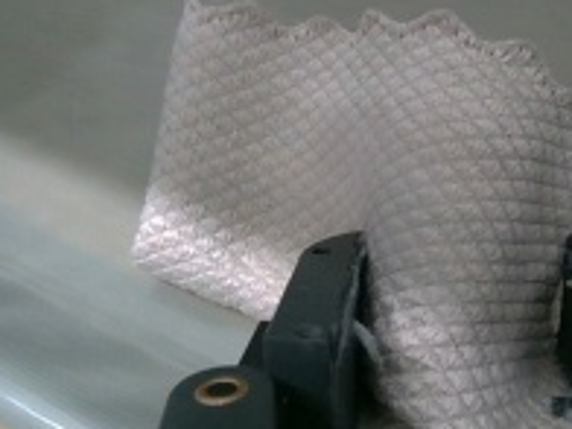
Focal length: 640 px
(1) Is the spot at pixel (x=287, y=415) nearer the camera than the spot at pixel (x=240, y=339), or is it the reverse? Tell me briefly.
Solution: The nearer one is the spot at pixel (x=287, y=415).
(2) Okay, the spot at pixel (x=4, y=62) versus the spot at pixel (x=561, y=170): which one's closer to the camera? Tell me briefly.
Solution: The spot at pixel (x=561, y=170) sits closer.
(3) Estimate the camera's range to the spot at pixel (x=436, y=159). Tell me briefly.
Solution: Looks like 0.093 meters.
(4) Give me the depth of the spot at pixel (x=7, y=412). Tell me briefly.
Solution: Estimated at 0.125 meters.
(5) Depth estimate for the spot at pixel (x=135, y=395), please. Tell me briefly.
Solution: 0.117 meters.
